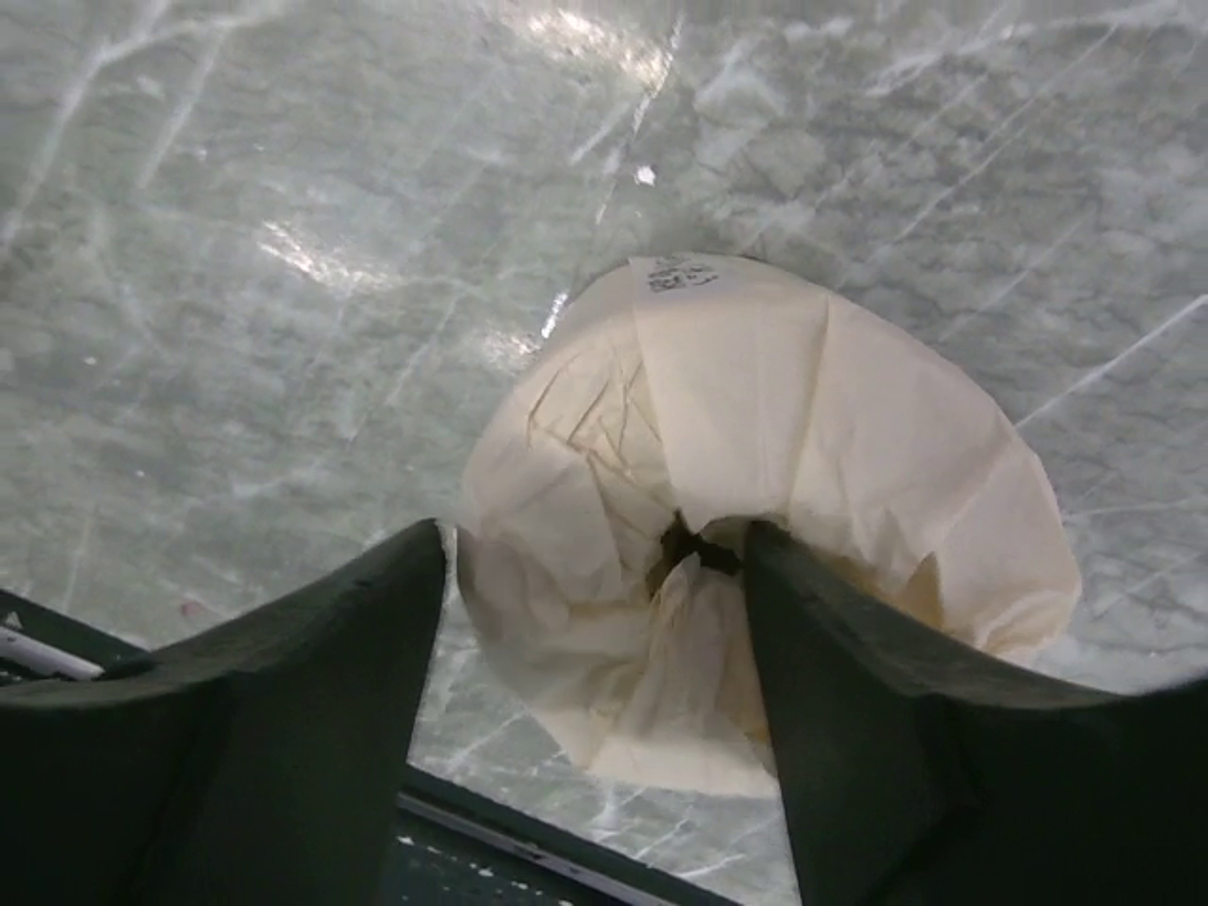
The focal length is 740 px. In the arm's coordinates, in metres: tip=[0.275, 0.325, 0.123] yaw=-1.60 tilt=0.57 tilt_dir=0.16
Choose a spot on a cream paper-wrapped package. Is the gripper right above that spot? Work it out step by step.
Cream paper-wrapped package: at (706, 387)
Where the gripper would land: (592, 541)
Offset right in the picture ≈ 0.022 m
Offset up in the picture ≈ 0.034 m
Picture right, in the arm's axes = (cos(yaw), sin(yaw)) = (cos(-1.60), sin(-1.60)) = (-0.029, -1.000)
Picture up, in the arm's axes = (-sin(yaw), cos(yaw)) = (1.000, -0.029)
Move = offset right * picture right + offset up * picture up = 0.022 * (-0.029, -1.000) + 0.034 * (1.000, -0.029) = (0.033, -0.023) m
Goal = tip + move = (0.275, 0.325) + (0.033, -0.023) = (0.308, 0.302) m
Distance to move = sqrt(0.033^2 + (-0.023)^2) = 0.040 m
Lined up (within 0.02 m)? 0.040 >= 0.02, so no
